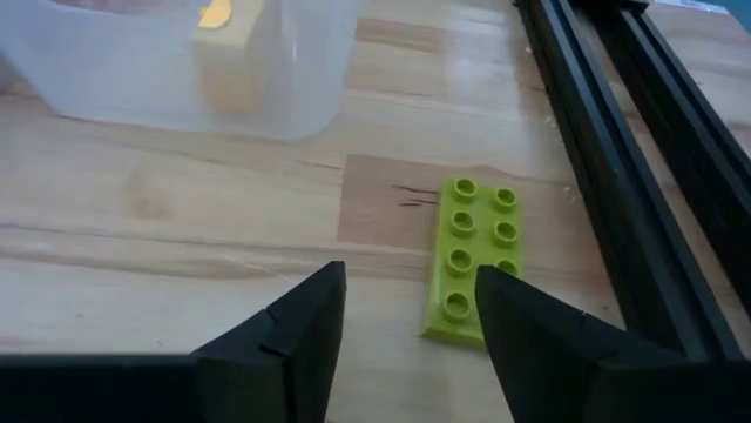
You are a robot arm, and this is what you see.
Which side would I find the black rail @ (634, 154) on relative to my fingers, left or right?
Right
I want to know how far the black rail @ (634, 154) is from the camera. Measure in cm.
15.5 centimetres
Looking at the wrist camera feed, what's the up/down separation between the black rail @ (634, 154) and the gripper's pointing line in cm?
Up: 2.3 centimetres
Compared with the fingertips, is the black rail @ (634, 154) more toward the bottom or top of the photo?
Top
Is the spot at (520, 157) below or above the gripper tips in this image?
Above
